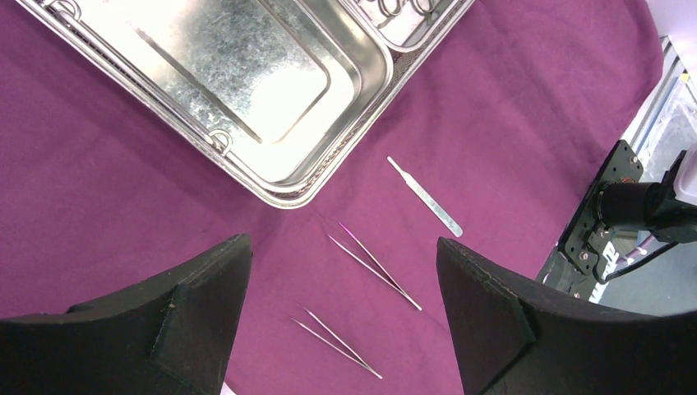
How far does the TCP still need to travel forward to reach the level of the purple cloth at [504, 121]?
1: 16 cm
2: 26 cm
2: 26 cm
Is the gripper currently to the right of the purple cloth, so that it must move left?
1: No
2: Yes
1: No
Measure the gap from the fingertips to the tweezers at [385, 279].
1: 22 cm
2: 42 cm
1: 22 cm
